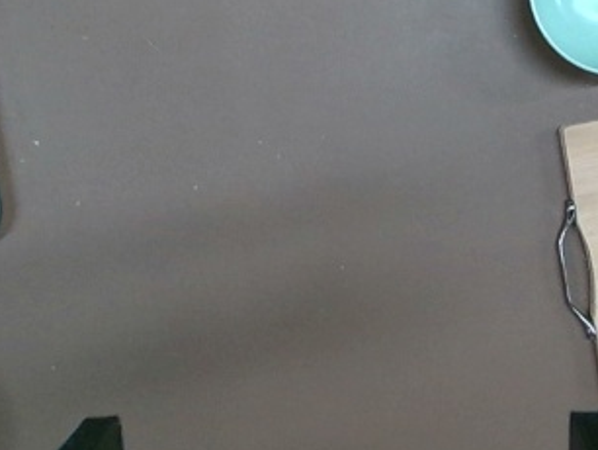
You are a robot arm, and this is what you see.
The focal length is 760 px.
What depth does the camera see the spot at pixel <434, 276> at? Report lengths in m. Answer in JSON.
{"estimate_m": 0.620}
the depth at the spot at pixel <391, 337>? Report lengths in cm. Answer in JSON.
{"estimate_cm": 63.4}
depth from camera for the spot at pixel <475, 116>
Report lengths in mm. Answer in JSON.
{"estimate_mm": 592}
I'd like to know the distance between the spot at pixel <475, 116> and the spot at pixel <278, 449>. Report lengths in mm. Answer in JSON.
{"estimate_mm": 324}
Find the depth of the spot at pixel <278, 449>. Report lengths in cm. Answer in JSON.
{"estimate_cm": 66.5}
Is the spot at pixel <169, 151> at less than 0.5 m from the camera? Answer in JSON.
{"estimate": false}
